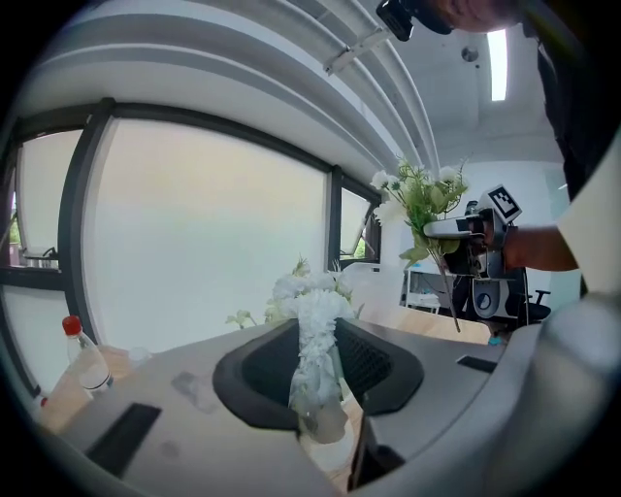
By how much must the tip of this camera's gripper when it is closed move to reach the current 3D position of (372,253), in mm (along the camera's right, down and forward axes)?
(788, 25, 1747)

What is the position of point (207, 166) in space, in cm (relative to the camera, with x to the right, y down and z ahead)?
(-55.2, -43.1, 61.6)

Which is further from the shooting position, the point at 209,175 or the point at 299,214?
the point at 299,214

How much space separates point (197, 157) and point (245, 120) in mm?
328

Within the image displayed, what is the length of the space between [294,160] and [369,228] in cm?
132.1

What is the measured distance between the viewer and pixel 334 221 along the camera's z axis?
1166 millimetres

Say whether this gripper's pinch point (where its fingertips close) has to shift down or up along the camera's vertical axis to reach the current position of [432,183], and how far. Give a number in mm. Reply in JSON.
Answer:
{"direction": "up", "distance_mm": 169}

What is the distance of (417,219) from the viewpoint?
0.227 m

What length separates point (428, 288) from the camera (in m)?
1.607

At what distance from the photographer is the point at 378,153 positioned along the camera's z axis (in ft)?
3.777

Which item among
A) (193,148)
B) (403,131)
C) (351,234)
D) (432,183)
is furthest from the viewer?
(351,234)

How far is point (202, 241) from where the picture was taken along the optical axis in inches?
25.21

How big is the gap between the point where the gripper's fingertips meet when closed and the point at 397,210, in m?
0.255

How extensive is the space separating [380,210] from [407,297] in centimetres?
195.3

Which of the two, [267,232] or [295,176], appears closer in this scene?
[267,232]

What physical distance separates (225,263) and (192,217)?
0.959 ft

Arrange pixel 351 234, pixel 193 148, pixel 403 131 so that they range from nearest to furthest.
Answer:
pixel 193 148 → pixel 403 131 → pixel 351 234

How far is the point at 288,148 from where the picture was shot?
86.7cm

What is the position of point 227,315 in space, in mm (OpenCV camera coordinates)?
(-488, 394, 734)

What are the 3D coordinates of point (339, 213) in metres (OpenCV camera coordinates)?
(0.226, -0.292, 1.192)

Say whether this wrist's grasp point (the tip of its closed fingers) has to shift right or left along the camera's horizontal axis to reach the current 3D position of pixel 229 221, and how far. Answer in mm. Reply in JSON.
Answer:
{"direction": "left", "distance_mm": 456}

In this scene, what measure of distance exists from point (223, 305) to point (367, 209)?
6.046ft

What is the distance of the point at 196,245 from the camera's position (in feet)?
2.038

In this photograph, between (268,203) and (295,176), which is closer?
(268,203)

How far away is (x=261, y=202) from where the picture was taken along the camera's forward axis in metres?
0.844

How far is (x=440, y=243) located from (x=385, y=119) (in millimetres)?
1053

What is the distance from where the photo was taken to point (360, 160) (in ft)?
3.371
